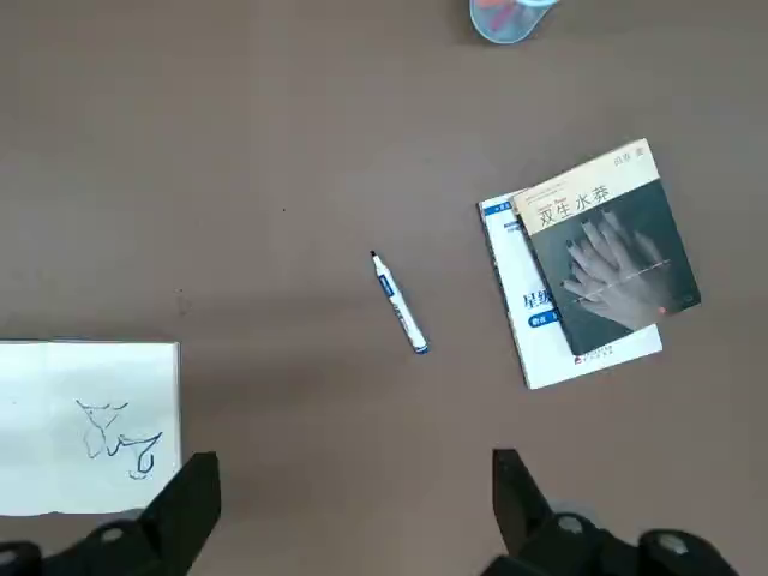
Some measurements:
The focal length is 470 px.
jaw tip to the marker @ (x=393, y=293) distance:
16 inches
